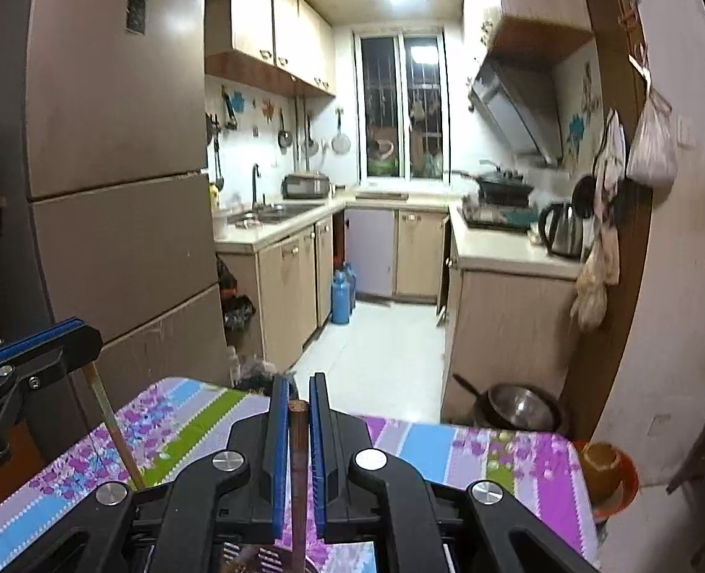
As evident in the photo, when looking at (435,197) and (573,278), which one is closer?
(573,278)

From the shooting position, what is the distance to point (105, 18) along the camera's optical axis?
54.5 cm

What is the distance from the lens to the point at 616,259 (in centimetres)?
96.6

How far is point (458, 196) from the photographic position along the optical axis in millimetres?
2865

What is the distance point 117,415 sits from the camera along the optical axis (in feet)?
1.809

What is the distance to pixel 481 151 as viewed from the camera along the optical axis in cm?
282.4

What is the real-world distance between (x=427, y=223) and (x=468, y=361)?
1449mm

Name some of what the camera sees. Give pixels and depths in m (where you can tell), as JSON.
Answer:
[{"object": "dark brown chopstick", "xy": [298, 508]}, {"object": "electric kettle", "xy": [562, 229], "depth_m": 1.307}, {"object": "tall refrigerator", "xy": [100, 161], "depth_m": 0.642}, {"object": "kitchen counter", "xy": [502, 251], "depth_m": 1.386}]

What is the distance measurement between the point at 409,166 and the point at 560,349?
2272 millimetres

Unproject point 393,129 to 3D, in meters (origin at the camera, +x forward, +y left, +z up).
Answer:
(3.086, -0.385, 1.339)

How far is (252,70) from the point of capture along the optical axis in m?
1.830

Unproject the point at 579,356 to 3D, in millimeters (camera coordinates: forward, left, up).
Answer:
(1253, -875, -261)

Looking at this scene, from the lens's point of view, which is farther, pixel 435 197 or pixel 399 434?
pixel 435 197

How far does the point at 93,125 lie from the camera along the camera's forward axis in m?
0.606

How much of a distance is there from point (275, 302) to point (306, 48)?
5.701 ft

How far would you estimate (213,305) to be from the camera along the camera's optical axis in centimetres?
110.4

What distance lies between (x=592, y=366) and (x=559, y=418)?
220 millimetres

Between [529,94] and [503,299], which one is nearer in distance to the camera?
[503,299]
